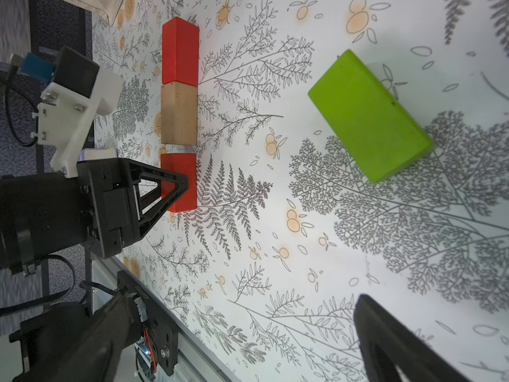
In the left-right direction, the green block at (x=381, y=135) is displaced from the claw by 6.9 centimeters to the right.
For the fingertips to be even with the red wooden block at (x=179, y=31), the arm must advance 21.1 centimeters.
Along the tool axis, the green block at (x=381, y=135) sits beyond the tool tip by 4.8 centimeters.
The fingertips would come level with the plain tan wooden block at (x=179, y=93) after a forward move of 19.1 centimeters.
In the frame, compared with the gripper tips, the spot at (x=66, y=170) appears higher.
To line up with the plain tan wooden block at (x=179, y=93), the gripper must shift left.
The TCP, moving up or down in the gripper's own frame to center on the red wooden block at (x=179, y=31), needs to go 10.3 centimeters up.
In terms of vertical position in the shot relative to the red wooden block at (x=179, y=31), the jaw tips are further down.
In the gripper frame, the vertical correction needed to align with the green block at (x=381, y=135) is 5.3 centimeters up.
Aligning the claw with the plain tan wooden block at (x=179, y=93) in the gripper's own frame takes 6.3 centimeters to the left and 4.9 centimeters up.
